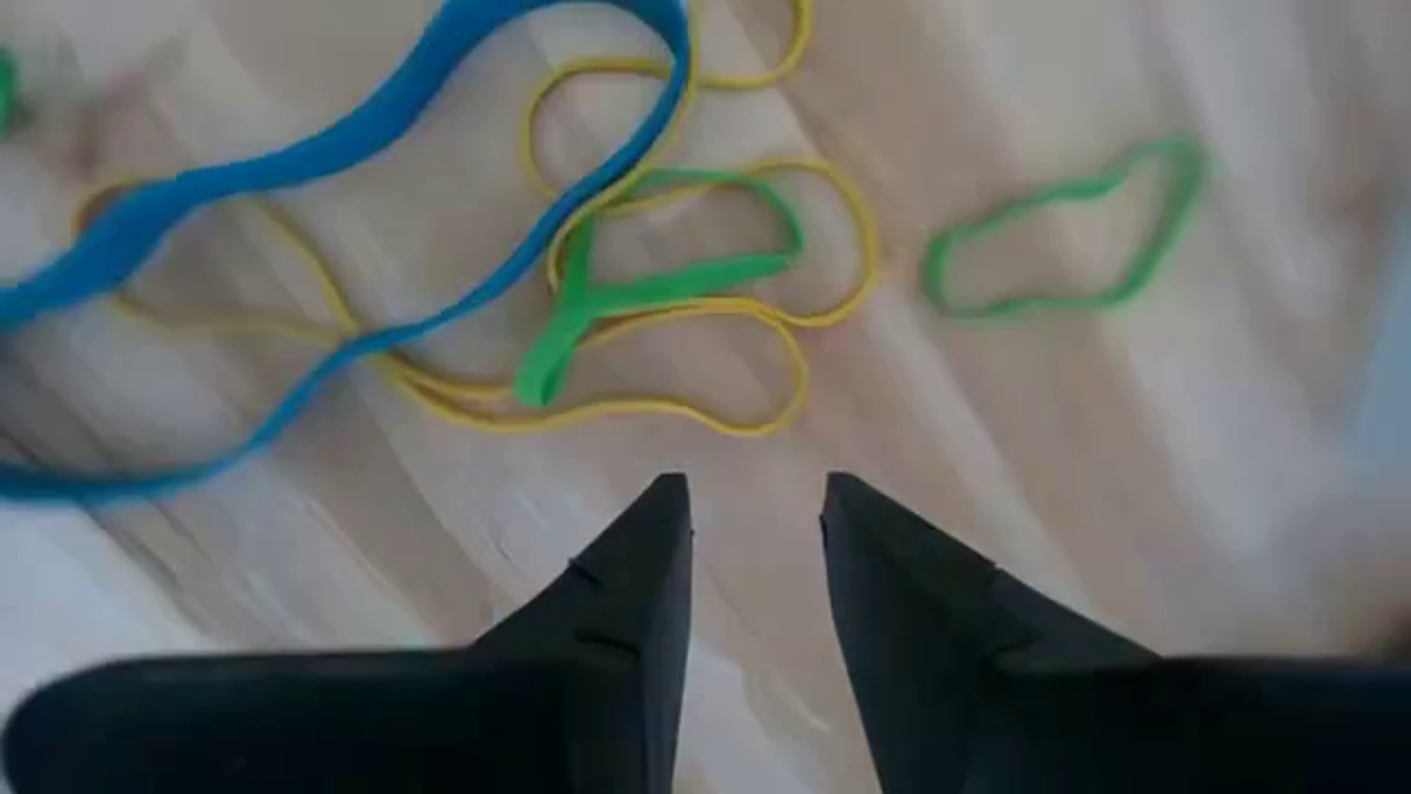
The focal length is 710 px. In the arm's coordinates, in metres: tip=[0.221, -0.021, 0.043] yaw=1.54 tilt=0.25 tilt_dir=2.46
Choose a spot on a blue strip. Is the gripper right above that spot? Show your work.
Blue strip: pixel (120, 241)
Spot straight below the gripper: (710, 436)
Gap right in the image ~ -0.114 m
Gap up in the image ~ 0.043 m
Image right, in the arm's axes = (cos(yaw), sin(yaw)) = (cos(1.54), sin(1.54)) = (0.031, 1.000)
Image up, in the arm's axes = (-sin(yaw), cos(yaw)) = (-1.000, 0.031)
Move = gap right * image right + gap up * image up = -0.114 * (0.031, 1.000) + 0.043 * (-1.000, 0.031) = (-0.047, -0.113) m
Goal = tip + move = (0.221, -0.021) + (-0.047, -0.113) = (0.174, -0.134) m
Length of the move = sqrt((-0.047)**2 + (-0.113)**2) = 0.122 m
Lined up (within 0.02 m)? 0.122 >= 0.02, so no
